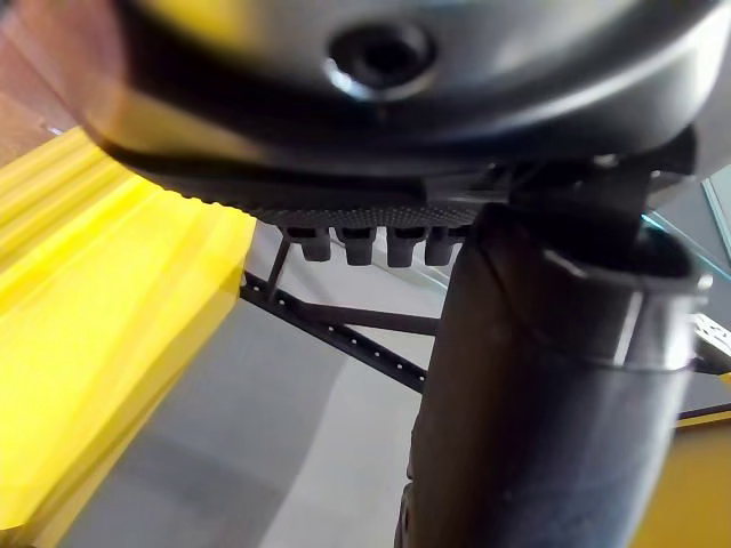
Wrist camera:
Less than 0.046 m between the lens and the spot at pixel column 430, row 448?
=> No
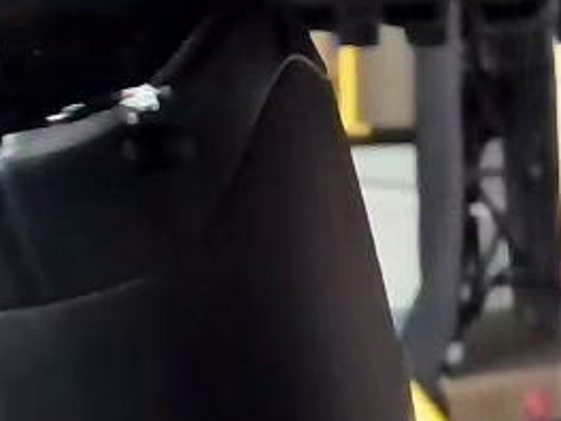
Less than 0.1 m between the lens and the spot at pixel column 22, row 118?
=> Yes
